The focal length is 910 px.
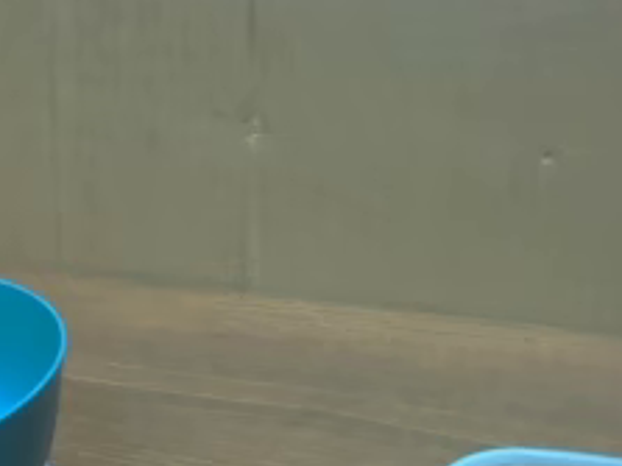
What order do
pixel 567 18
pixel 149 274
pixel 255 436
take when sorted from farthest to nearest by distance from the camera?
1. pixel 149 274
2. pixel 567 18
3. pixel 255 436

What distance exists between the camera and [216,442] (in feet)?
1.540

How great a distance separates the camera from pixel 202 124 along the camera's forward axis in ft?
2.072

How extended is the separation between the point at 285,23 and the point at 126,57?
0.375ft

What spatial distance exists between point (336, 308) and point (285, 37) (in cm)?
18.7

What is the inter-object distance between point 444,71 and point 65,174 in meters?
0.280

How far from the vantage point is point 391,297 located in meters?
0.642

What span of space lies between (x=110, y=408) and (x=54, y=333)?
154mm

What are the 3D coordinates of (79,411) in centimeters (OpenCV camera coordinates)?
(-13.0, 10.0, 48.9)

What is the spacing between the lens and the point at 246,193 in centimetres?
64.0

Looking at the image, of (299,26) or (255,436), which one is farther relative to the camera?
(299,26)

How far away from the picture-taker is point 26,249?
0.688 metres

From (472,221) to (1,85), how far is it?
0.349 metres

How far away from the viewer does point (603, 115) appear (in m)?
0.581

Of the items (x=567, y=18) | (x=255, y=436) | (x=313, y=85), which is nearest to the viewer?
(x=255, y=436)

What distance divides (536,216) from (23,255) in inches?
14.92

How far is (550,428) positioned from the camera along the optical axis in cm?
50.3

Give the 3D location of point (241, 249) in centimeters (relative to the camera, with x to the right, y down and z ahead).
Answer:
(-5.2, 1.3, 65.4)

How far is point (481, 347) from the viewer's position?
23.35 inches

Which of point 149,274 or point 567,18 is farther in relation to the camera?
point 149,274

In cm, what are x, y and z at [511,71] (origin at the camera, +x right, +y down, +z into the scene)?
(12.1, -9.8, 58.3)

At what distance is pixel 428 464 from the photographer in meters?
0.462
